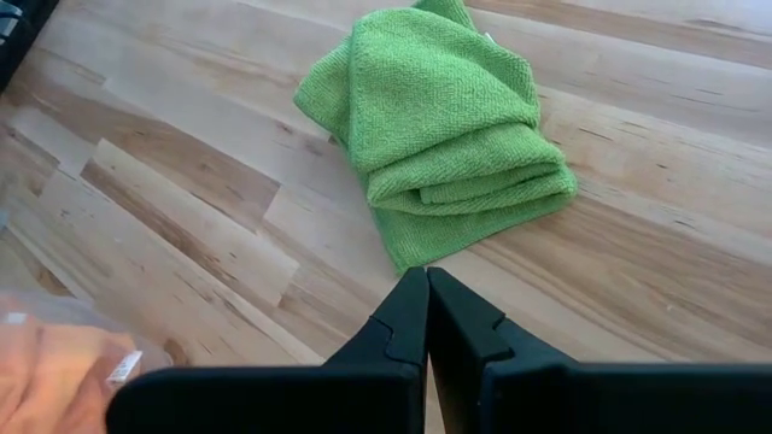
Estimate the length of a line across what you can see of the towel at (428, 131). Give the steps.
Physical span ≈ 11.5 cm
Opposite edges: (359, 174), (530, 69)
Span in the image = √((530 − 359)² + (174 − 69)²) = 201 px
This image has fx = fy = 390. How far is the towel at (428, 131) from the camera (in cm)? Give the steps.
Depth = focal length × physical span / span in the image = 390 × 11.5 / 201 = 22.3 cm
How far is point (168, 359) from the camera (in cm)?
29.8
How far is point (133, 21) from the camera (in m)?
0.43
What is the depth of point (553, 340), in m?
0.21
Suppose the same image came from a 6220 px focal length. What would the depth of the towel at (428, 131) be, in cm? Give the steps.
Depth = focal length × physical span / span in the image = 6220 × 11.5 / 201 = 355.9 cm
